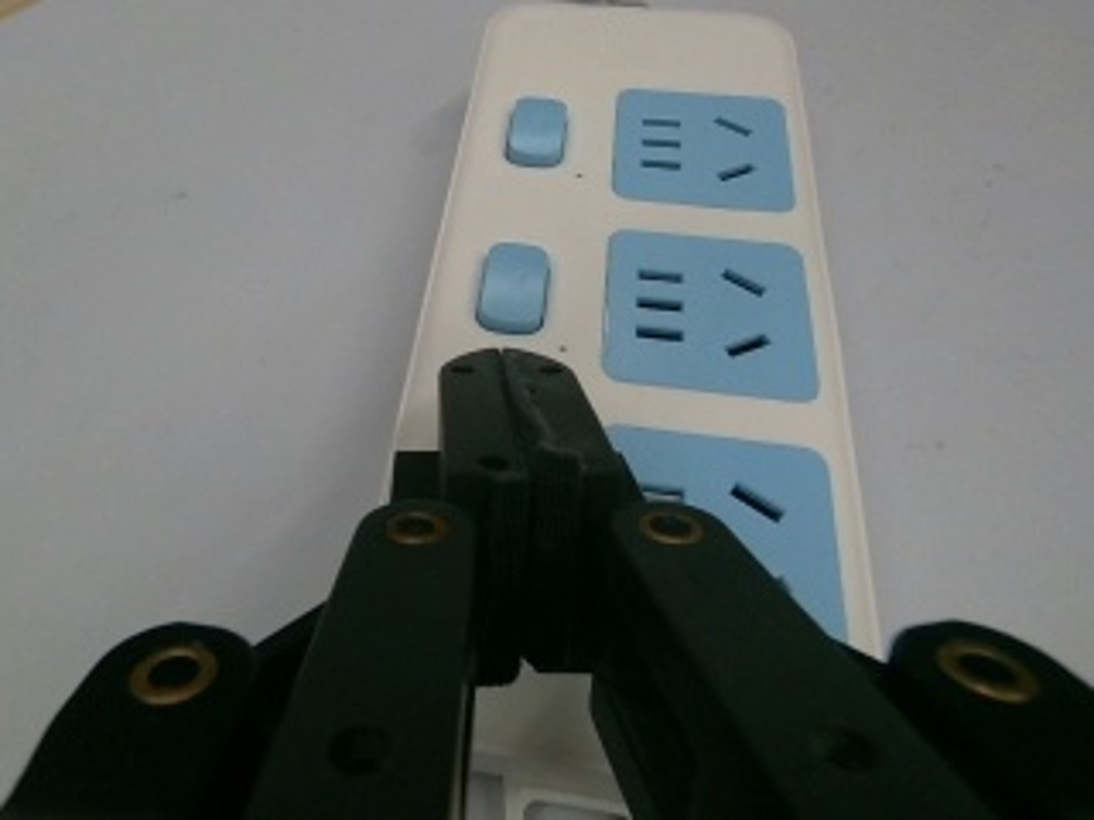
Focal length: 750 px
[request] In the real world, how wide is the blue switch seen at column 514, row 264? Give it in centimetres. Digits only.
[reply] 1.1
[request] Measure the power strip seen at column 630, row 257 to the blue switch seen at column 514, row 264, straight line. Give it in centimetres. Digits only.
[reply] 2.2
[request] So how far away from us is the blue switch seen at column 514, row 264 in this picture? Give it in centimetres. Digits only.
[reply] 13.2
